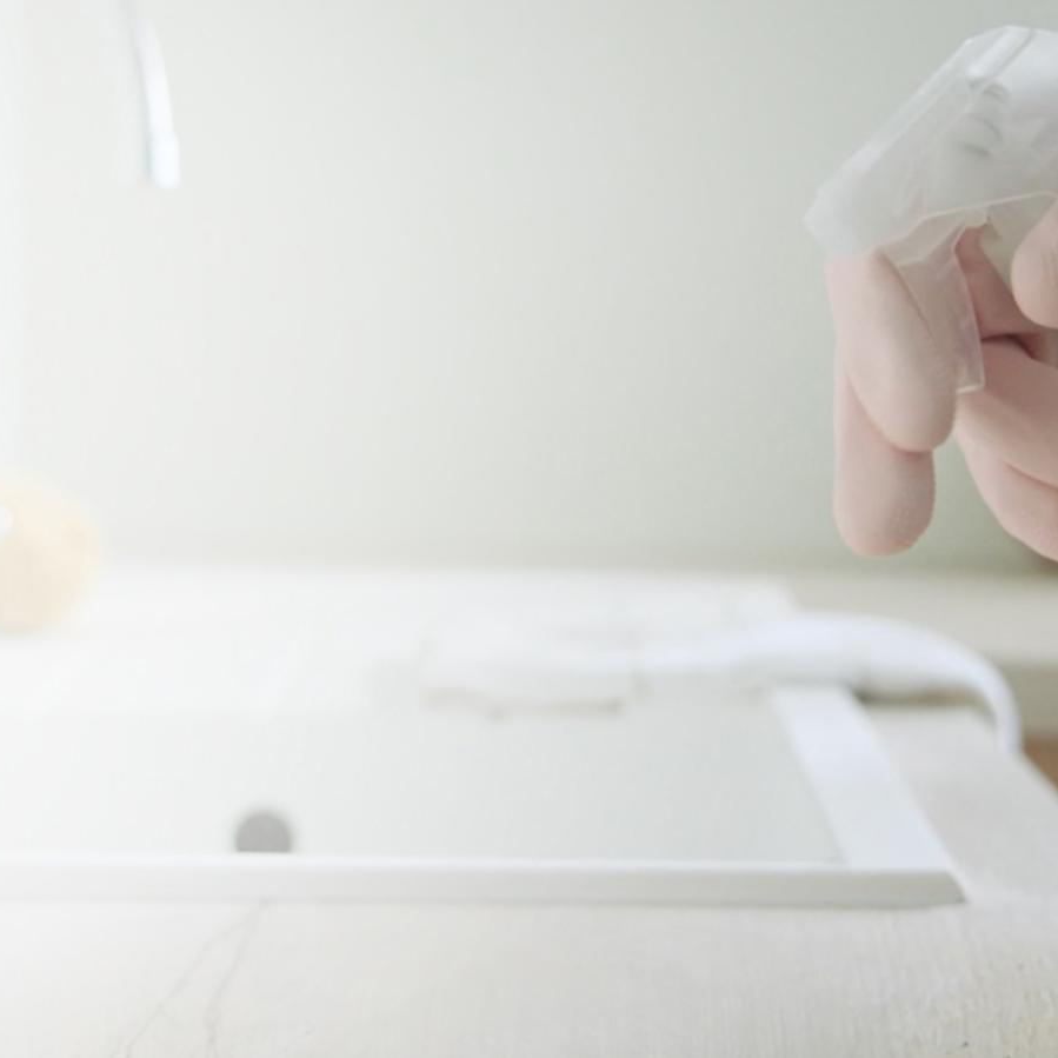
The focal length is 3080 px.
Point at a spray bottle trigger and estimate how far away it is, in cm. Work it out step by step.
Pixel: (944, 301)
Edge pixels: (919, 240), (978, 387)
Size in the image = sqrt((978 - 919)**2 + (387 - 240)**2) = 158 px
Actual size ~ 3.6 cm
Distance from the camera = focal length * actual size / size in the image = 3080 * 3.6 / 158 = 70.2 cm
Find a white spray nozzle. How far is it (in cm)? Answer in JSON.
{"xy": [966, 164], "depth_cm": 68.8}
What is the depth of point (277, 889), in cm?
87.3
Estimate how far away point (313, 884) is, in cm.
87.4
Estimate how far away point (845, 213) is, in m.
0.692
